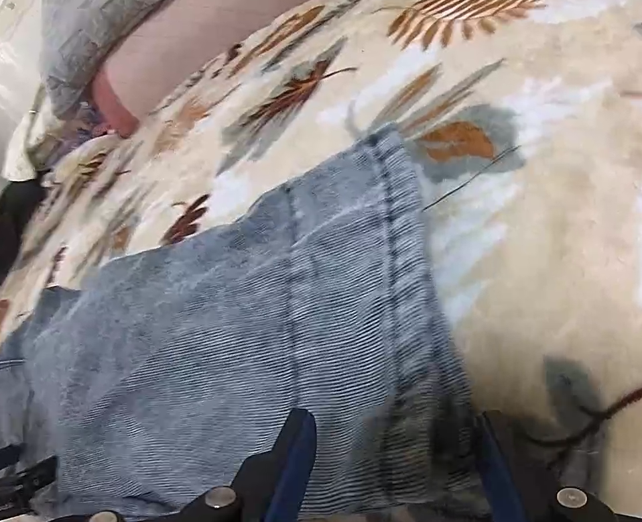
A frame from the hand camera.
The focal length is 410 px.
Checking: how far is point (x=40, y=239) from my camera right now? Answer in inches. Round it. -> About 28 in.
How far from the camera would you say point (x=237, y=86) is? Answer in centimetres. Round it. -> Its depth is about 48 cm.
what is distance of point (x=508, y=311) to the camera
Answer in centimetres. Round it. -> Approximately 13 cm.
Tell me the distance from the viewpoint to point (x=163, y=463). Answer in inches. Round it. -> Roughly 7 in.
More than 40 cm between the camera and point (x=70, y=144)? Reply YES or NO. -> YES
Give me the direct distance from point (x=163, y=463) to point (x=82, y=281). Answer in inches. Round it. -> Estimated: 13 in.
